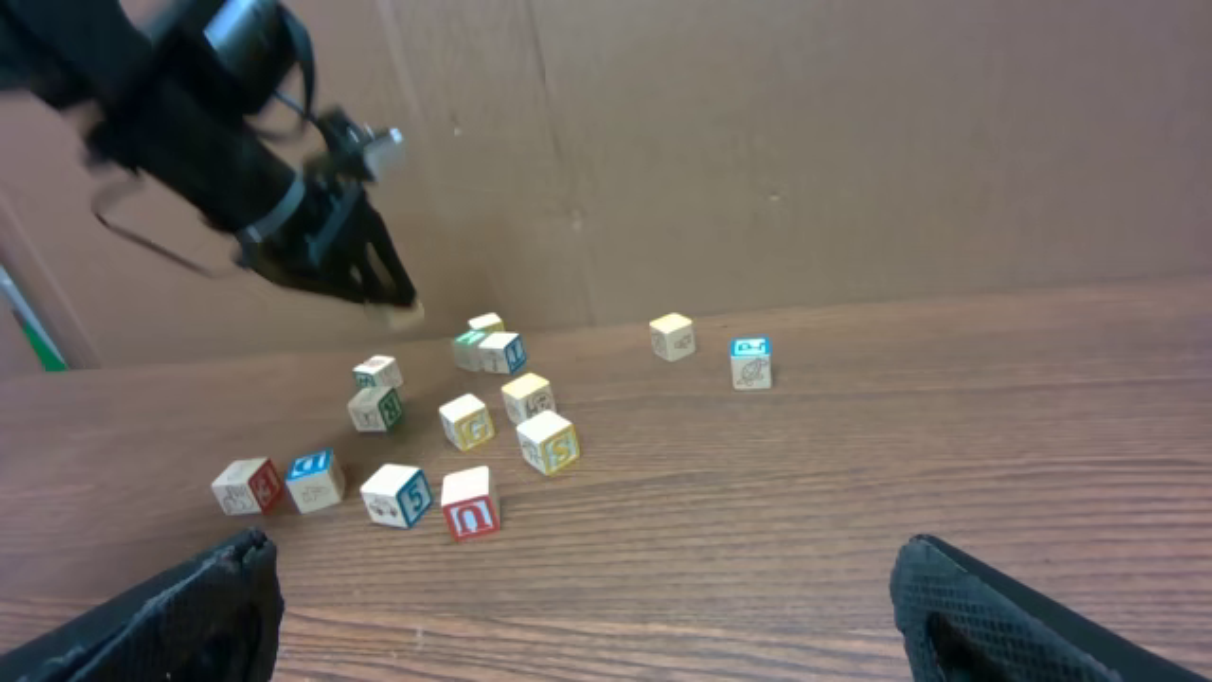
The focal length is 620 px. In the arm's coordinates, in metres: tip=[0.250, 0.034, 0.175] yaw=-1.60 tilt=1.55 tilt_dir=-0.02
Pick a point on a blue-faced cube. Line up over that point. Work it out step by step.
Blue-faced cube: at (750, 349)
Going straight down, the gripper lands: below the picture
Error right in the picture ≈ 0.088 m
Error up in the picture ≈ 0.359 m
Picture right, in the arm's axes = (cos(yaw), sin(yaw)) = (cos(-1.60), sin(-1.60)) = (-0.029, -1.000)
Picture up, in the arm's axes = (-sin(yaw), cos(yaw)) = (1.000, -0.029)
Move = error right × picture right + error up × picture up = 0.088 × (-0.029, -1.000) + 0.359 × (1.000, -0.029) = (0.356, -0.098) m
Target = tip + move = (0.250, 0.034) + (0.356, -0.098) = (0.606, -0.064) m
Length of the move = √(0.356² + (-0.098)²) = 0.369 m
Lined up before the move (within 0.02 m)? 0.369 ≥ 0.02, so no
